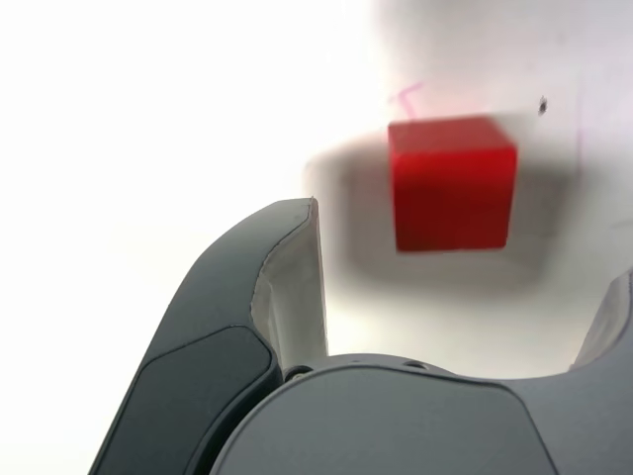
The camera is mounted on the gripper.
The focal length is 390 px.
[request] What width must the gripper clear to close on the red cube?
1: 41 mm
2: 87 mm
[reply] 1
